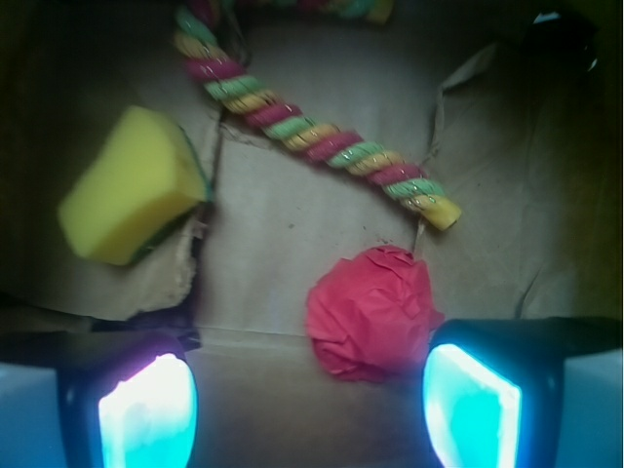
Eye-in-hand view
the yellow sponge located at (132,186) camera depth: 0.12 m.
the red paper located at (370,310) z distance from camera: 0.12 m.
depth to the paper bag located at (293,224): 0.16 m.
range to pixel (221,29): 0.14 m.
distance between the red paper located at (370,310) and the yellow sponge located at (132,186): 0.10 m.
